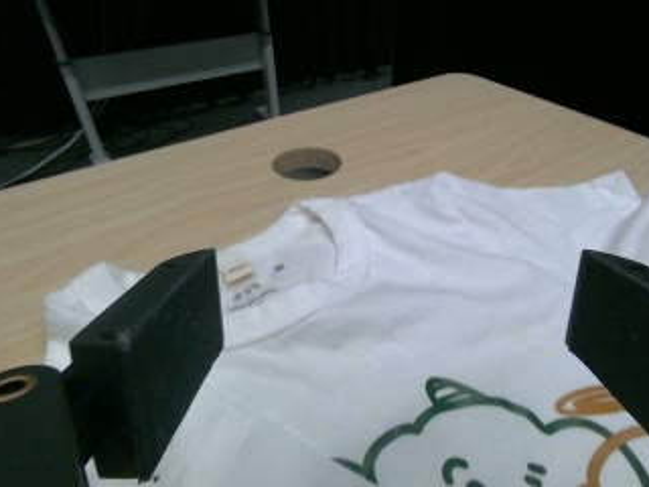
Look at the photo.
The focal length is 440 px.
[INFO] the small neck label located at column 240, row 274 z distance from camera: 0.224m
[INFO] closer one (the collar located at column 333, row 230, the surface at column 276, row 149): the collar located at column 333, row 230
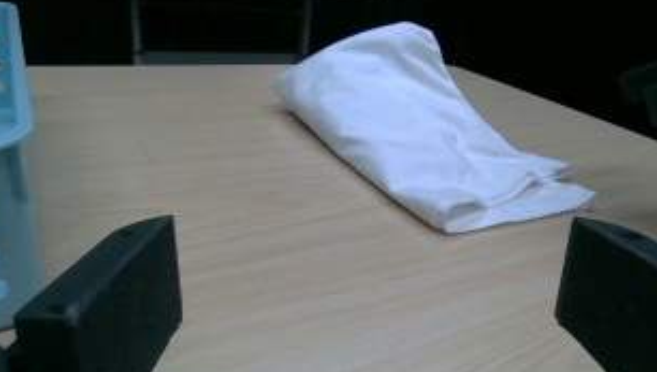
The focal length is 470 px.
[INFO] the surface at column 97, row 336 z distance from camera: 0.066m
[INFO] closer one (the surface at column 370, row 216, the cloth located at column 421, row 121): the surface at column 370, row 216
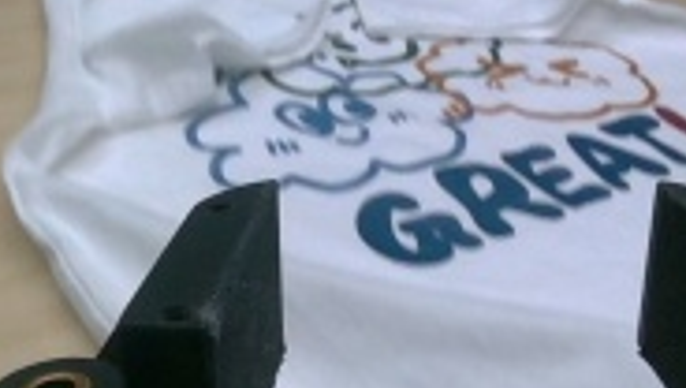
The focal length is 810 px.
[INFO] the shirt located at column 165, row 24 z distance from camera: 0.314m
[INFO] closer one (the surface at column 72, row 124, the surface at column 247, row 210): the surface at column 247, row 210
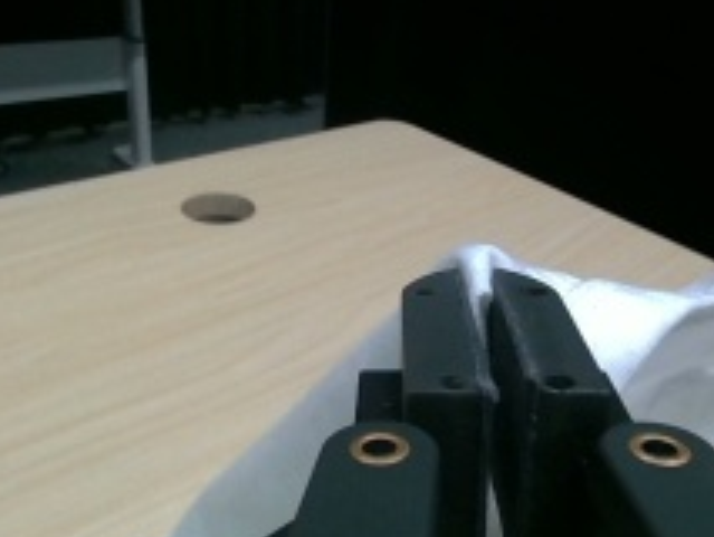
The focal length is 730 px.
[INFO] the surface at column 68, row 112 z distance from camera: 2.427m
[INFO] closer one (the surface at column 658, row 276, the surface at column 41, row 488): the surface at column 41, row 488
